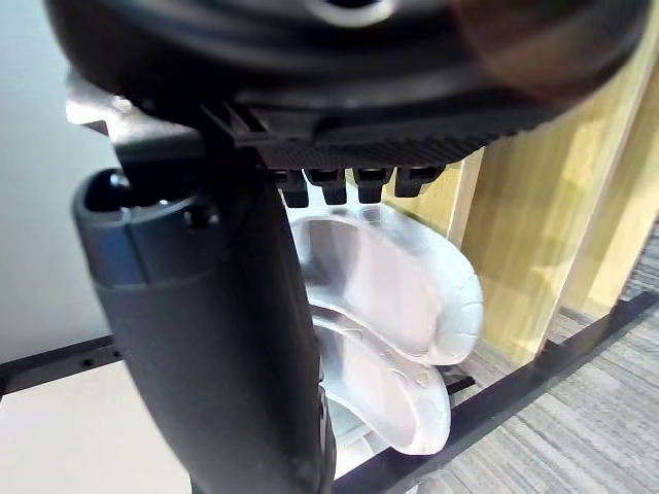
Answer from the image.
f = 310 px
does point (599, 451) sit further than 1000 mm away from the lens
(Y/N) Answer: N
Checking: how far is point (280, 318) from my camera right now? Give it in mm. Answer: 59 mm from the camera.
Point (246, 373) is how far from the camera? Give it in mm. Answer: It's about 55 mm away.
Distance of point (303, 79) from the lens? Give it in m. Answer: Roughly 0.043 m.
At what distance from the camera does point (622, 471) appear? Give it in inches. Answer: Estimated at 21.1 in.
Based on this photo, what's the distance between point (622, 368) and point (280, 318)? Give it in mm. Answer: approx 731 mm
